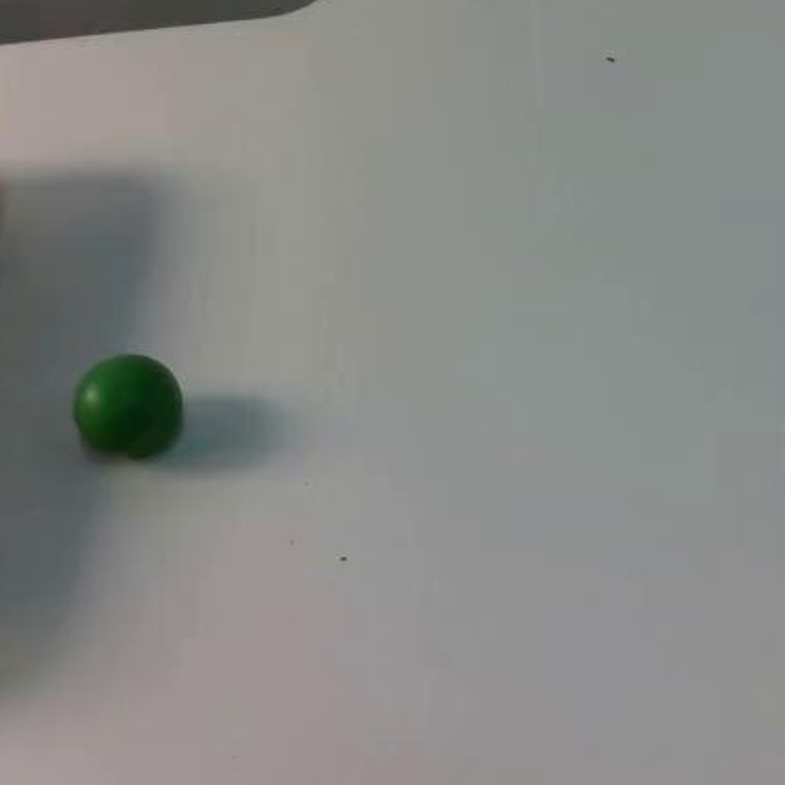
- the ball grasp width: 43 mm
